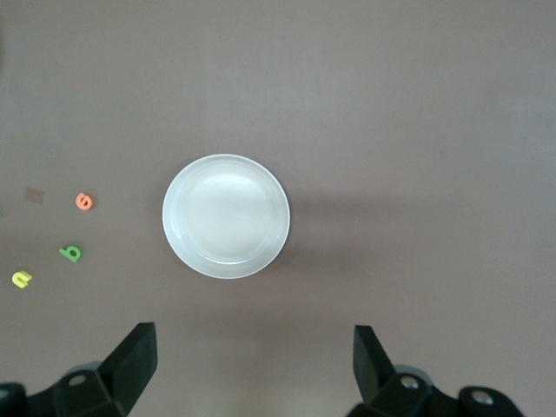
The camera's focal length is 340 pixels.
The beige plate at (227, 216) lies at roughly 54 cm from the camera.
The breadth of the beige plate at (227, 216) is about 20 cm.
